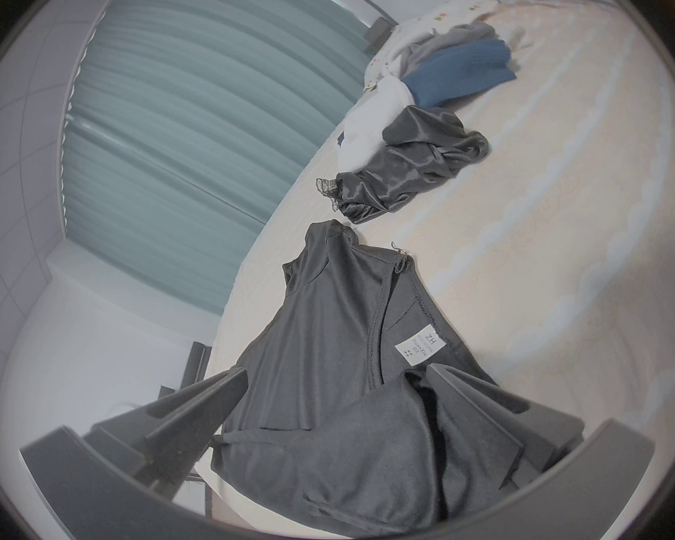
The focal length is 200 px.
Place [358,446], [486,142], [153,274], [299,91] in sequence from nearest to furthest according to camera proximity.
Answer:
[358,446] → [486,142] → [299,91] → [153,274]

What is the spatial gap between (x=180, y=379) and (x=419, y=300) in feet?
8.446

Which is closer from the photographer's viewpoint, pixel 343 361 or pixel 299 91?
pixel 343 361

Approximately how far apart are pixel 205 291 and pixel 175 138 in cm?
164.2

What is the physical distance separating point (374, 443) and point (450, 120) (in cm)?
29.6

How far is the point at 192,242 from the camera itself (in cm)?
160.8

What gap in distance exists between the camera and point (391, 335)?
0.538 feet

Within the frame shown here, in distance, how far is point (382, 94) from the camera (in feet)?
0.789

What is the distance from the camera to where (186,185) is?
1270 millimetres

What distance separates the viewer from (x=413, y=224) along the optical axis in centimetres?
20.4

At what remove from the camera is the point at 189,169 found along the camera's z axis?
1.200m

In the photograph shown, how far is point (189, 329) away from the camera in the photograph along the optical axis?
1.971 metres

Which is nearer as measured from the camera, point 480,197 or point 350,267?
point 480,197

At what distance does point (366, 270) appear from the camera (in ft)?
0.717

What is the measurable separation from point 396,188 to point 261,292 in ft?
1.687

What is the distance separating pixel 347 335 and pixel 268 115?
1.544 meters

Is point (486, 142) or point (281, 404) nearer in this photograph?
point (486, 142)

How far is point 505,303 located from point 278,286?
17.82 inches

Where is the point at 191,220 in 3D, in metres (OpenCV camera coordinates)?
(-1.297, -0.444, 1.475)

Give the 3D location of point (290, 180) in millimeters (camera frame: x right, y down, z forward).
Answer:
(-368, -714, 1461)

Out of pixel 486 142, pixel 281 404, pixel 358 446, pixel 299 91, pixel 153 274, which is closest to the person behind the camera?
pixel 358 446

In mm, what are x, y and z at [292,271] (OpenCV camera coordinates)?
(-92, 3, 396)

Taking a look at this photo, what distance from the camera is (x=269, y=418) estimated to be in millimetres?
242
